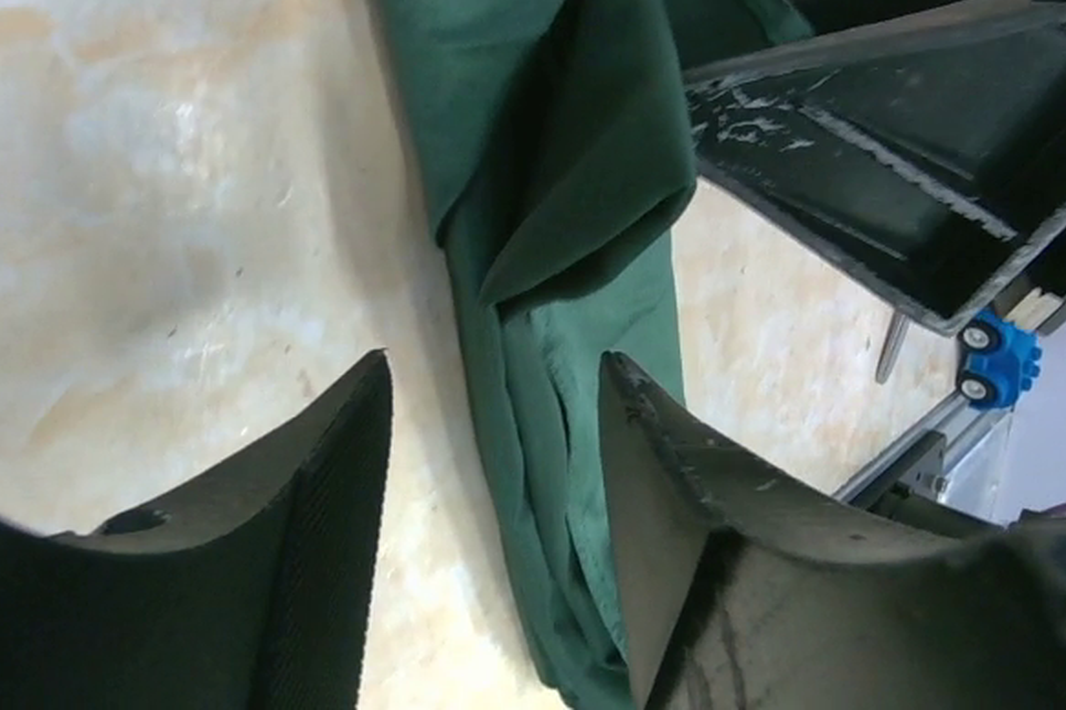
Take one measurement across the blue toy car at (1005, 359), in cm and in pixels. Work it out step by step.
True size ≈ 5.1 cm
Edge pixels: (962, 359), (1039, 359)
Size in pixels = 1039 - 962 = 77 px
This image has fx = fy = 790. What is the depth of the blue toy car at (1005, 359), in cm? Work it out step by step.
Depth = focal length · true size / size in pixels = 790 · 5.1 / 77 = 52.3 cm
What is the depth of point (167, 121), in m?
0.151
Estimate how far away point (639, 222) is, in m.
0.158
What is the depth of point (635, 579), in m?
0.110
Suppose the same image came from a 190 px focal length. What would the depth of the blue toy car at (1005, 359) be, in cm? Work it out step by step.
Depth = focal length · true size / size in pixels = 190 · 5.1 / 77 = 12.6 cm
